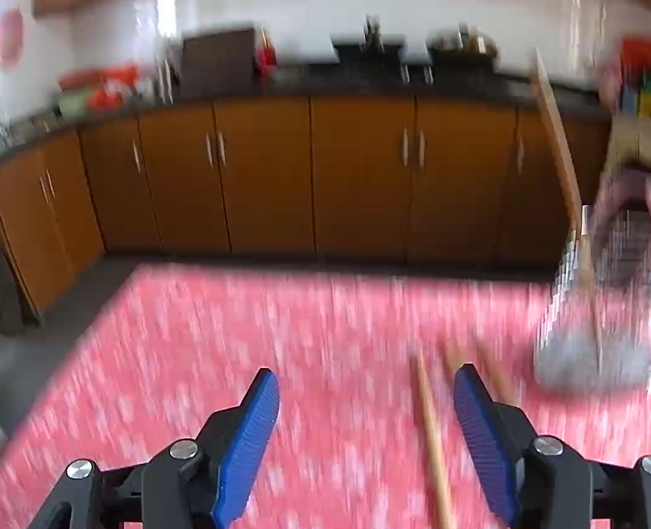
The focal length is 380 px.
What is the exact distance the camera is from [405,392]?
0.281 m

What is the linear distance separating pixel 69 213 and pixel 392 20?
1.734 metres

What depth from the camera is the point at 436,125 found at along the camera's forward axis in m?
1.222

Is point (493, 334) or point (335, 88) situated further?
point (335, 88)

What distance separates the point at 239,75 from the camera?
1662 millimetres

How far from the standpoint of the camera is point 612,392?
24.2 cm

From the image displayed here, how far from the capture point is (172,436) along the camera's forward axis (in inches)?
9.78

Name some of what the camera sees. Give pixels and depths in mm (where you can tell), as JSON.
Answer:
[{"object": "hob", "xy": [417, 73], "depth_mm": 1370}, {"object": "dark countertop", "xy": [368, 80], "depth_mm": 1305}, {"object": "wire utensil holder", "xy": [613, 309]}]

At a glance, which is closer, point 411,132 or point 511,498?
point 511,498

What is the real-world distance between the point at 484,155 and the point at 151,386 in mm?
1297

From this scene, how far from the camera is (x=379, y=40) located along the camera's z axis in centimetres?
124.4

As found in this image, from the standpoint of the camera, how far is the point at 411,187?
1360mm

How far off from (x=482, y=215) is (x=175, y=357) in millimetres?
1318

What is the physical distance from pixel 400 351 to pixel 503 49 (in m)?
1.781

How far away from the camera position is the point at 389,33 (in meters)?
1.531

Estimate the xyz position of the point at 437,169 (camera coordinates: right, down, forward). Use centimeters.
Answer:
(40.2, -35.1, 130.5)

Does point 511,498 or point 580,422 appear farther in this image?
point 580,422

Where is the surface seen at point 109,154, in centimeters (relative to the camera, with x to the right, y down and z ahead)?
(-98.2, -49.5, 145.6)
